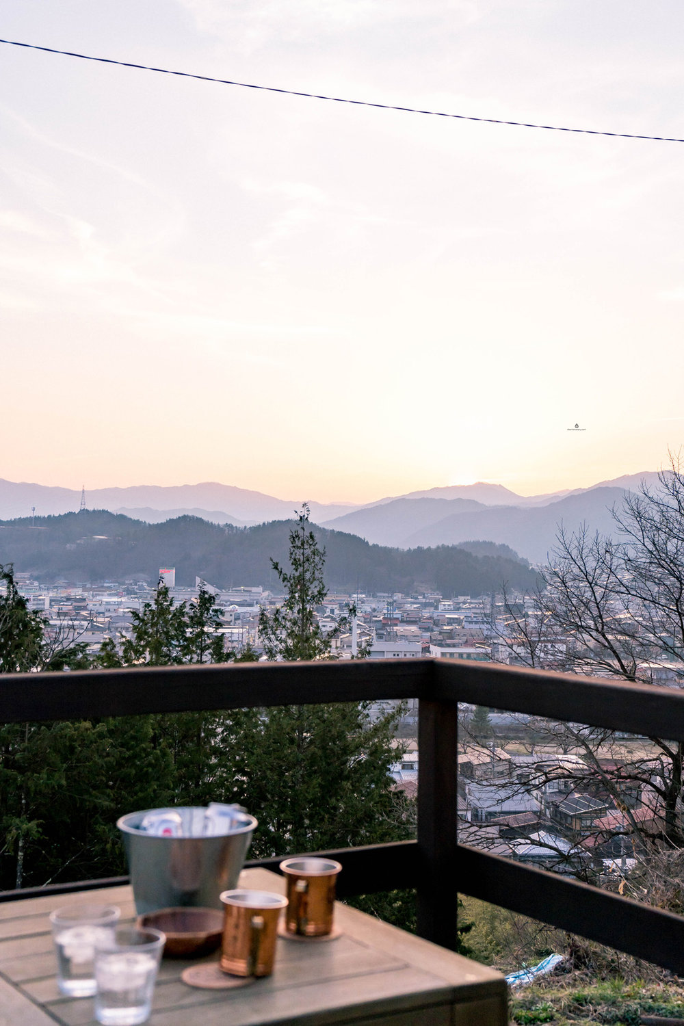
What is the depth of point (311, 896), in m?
1.097
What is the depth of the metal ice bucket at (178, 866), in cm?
104.0
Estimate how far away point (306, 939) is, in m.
1.088
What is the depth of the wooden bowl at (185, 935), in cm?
100.6
